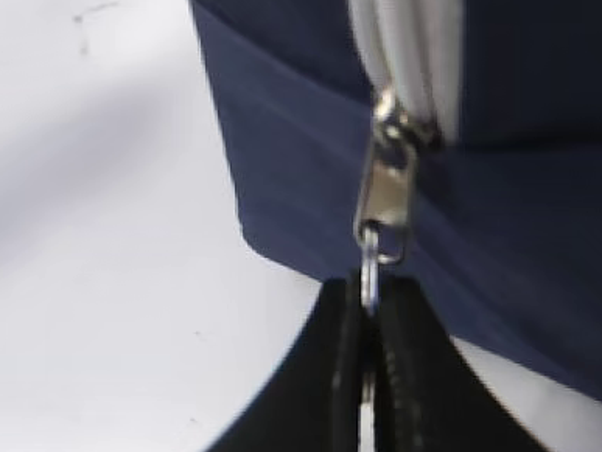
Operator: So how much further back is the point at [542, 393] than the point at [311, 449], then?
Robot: 3.9 inches
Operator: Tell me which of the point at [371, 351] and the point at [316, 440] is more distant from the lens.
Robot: the point at [371, 351]
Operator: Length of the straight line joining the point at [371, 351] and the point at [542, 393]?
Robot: 3.4 inches
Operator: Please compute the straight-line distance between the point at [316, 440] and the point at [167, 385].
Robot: 5.1 inches
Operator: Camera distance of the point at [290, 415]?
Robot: 3.2 inches
